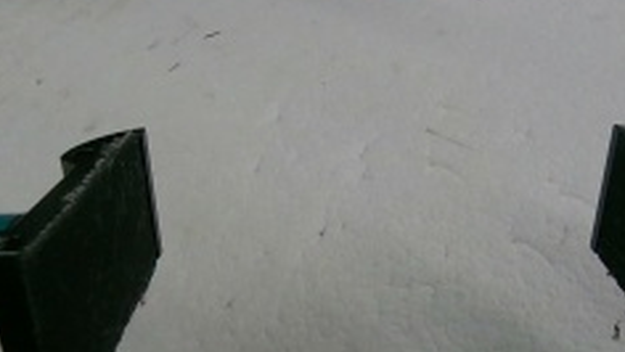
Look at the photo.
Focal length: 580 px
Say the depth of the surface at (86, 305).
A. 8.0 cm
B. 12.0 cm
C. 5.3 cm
A. 8.0 cm
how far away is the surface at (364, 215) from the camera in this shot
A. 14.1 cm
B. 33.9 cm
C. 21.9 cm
A. 14.1 cm
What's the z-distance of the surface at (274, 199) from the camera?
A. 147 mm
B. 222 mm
A. 147 mm
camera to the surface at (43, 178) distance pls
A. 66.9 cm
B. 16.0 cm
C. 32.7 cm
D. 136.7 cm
B. 16.0 cm
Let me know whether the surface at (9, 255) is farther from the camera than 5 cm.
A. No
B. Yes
B. Yes
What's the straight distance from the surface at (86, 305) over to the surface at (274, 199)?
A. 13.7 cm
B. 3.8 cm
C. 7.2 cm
C. 7.2 cm
